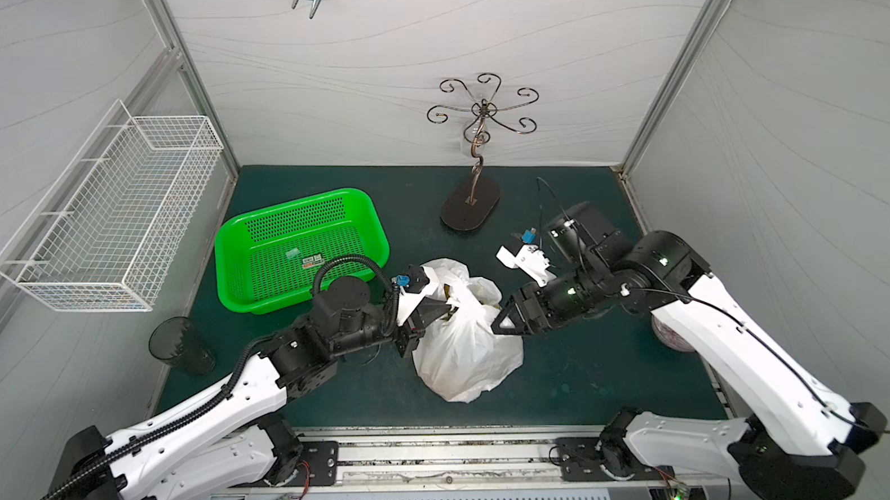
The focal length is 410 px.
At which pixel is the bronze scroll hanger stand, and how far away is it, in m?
(472, 202), 1.131 m
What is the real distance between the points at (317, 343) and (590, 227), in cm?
38.8
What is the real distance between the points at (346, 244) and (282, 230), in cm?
17.0
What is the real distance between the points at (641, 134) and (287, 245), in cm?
101.6
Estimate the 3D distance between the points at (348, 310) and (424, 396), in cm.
40.5
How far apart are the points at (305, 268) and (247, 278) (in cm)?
13.7
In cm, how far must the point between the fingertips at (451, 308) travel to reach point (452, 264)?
8.5
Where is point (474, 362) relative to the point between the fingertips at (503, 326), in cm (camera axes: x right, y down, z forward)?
-3.8, 7.0, 4.1
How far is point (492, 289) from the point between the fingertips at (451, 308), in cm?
9.4
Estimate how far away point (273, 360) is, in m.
0.53
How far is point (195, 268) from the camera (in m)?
1.04
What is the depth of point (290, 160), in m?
1.24
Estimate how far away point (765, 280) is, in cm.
78.4
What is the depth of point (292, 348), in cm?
54.5
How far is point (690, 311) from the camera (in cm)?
42.3
